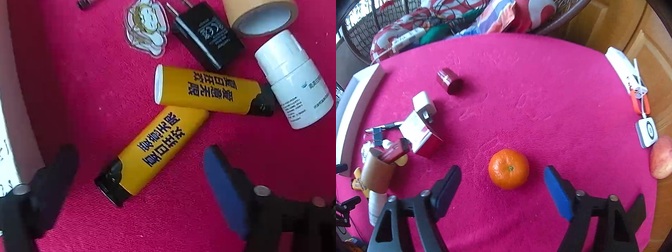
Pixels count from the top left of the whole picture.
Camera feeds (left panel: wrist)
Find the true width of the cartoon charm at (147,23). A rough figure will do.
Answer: Roughly 30 millimetres.
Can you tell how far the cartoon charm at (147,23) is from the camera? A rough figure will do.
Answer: Roughly 131 millimetres.
